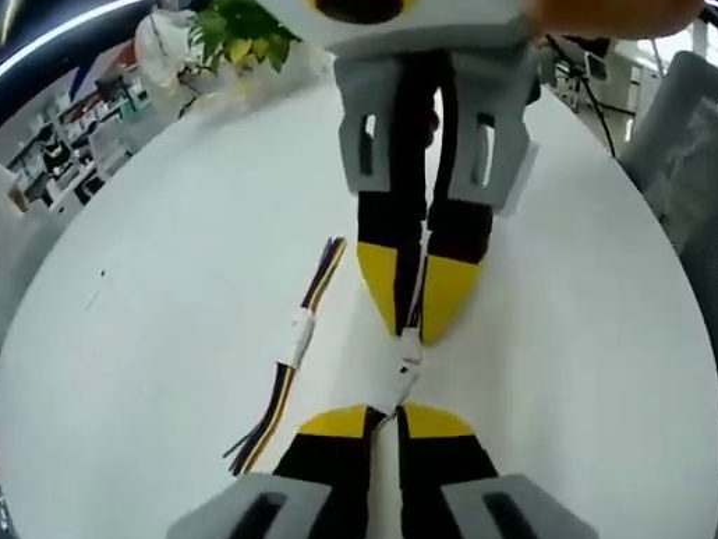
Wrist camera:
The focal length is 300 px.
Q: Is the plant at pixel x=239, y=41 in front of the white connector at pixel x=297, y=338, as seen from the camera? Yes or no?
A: No
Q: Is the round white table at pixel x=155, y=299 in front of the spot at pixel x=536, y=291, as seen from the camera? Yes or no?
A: No
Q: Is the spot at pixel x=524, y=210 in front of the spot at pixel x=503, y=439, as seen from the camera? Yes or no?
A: No
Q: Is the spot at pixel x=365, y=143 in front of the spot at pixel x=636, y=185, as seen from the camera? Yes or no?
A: Yes
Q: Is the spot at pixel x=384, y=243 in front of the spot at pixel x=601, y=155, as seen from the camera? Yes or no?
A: Yes
